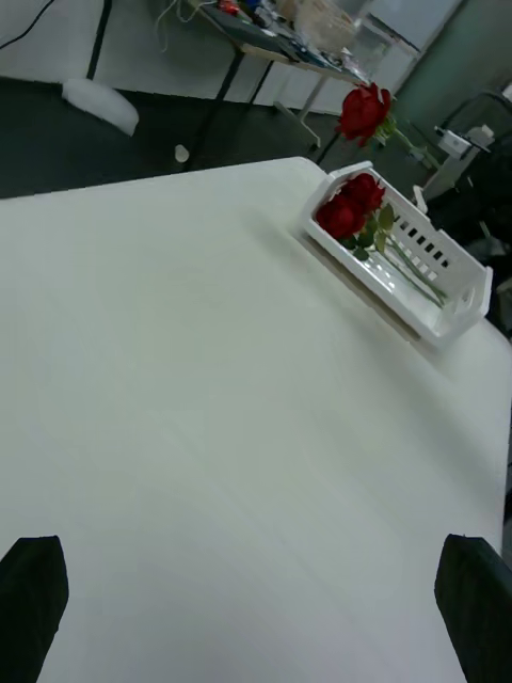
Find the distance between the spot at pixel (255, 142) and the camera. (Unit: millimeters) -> Relative to the camera, the spot at pixel (255, 142) sits at a depth of 2987 mm.
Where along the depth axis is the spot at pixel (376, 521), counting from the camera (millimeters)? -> The spot at pixel (376, 521) has a depth from the camera of 460 mm.
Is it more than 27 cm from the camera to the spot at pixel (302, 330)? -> Yep
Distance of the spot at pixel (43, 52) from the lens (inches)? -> The spot at pixel (43, 52) appears at a camera distance of 74.1 in.
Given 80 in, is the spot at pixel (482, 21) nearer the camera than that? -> Nope
